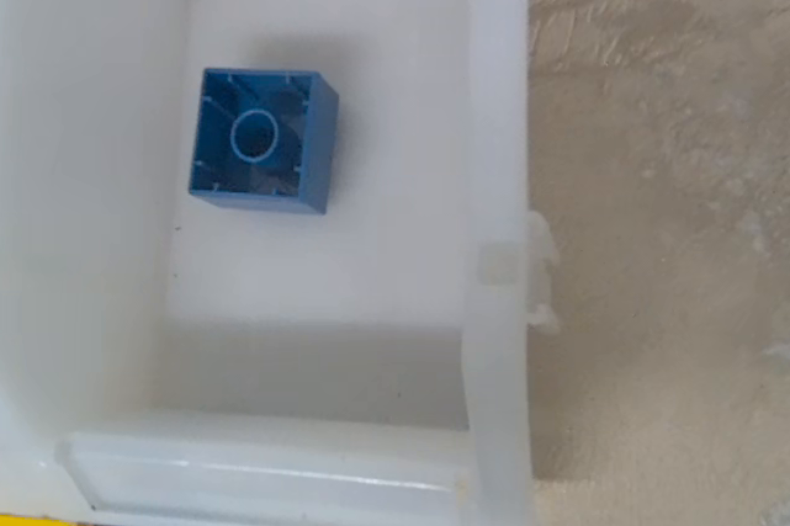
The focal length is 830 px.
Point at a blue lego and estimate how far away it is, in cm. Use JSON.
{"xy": [264, 117], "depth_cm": 21.8}
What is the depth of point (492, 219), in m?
0.142
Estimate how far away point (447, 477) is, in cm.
17.2
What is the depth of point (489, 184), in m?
0.143
